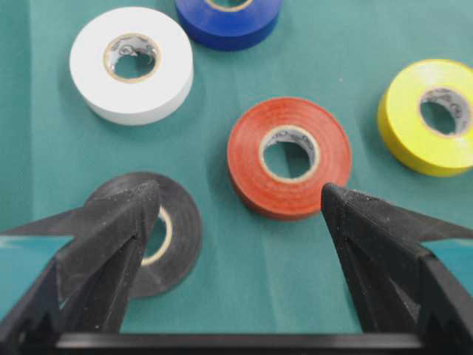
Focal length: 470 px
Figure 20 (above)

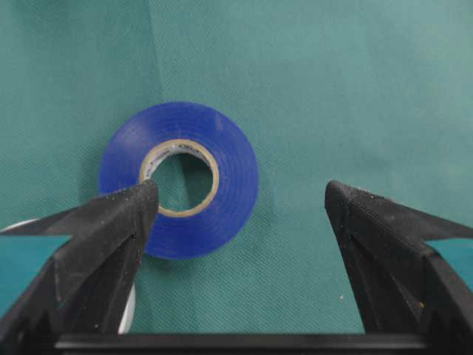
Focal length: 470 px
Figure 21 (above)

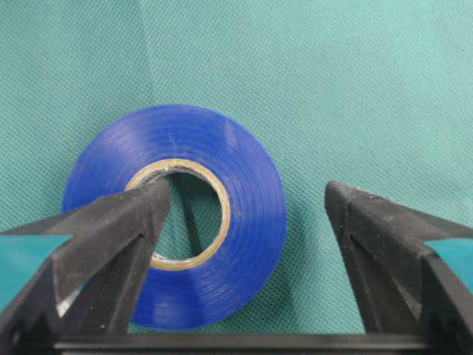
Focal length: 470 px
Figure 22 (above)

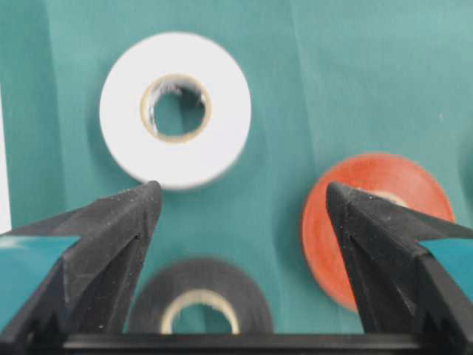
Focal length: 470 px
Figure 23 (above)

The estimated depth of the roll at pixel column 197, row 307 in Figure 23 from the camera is twenty-four centimetres.
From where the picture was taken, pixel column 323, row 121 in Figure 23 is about twenty-five centimetres away.
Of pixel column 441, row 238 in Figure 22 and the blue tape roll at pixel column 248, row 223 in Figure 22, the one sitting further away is the blue tape roll at pixel column 248, row 223 in Figure 22.
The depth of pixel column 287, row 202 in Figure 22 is seventeen centimetres.
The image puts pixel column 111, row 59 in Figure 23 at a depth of twenty-six centimetres.
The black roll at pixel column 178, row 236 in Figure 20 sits twenty-six centimetres from the camera.
